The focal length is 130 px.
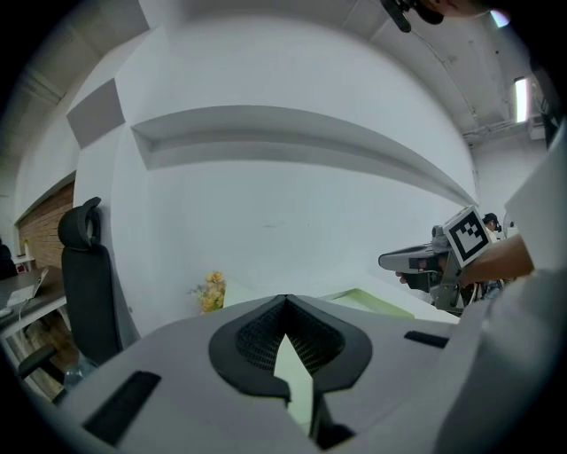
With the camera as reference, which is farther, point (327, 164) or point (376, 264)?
point (376, 264)

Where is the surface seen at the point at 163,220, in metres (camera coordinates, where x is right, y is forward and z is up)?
(-0.533, 0.473, 0.029)

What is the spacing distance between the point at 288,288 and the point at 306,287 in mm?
90

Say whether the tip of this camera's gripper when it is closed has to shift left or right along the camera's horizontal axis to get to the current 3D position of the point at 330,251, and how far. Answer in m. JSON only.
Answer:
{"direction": "right", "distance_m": 0.217}

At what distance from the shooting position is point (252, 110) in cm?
39.4

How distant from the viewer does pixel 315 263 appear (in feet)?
2.030

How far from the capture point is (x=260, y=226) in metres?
0.560

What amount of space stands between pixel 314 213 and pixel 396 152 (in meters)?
0.688

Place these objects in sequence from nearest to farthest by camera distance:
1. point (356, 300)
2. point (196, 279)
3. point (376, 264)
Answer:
point (356, 300), point (196, 279), point (376, 264)

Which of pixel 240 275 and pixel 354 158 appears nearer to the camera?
pixel 240 275

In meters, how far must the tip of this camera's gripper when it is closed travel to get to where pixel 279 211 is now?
0.478

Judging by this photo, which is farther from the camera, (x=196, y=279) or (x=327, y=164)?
(x=327, y=164)

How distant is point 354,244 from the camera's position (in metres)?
0.657

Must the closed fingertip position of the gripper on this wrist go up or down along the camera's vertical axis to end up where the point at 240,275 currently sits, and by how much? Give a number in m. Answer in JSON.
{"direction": "down", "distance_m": 0.160}

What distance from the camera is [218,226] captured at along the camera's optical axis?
1.724 ft

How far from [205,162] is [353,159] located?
2.399ft

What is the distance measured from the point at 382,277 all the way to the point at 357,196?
0.556 metres

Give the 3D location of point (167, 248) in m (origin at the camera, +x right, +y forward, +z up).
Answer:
(-0.519, 0.483, -0.098)

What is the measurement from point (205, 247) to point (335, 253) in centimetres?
60.5

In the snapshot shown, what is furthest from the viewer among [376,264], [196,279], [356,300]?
[376,264]

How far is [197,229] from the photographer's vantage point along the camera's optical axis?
19.99 inches

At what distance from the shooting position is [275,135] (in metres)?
0.544

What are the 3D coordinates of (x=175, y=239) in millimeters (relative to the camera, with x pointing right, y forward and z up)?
(-473, 490, -57)

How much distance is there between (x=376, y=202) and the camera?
677 mm

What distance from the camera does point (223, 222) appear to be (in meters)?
0.529

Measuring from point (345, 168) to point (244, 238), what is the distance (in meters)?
0.599

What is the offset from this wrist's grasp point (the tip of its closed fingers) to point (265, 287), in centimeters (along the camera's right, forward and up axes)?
(-9.4, 46.8, -22.5)
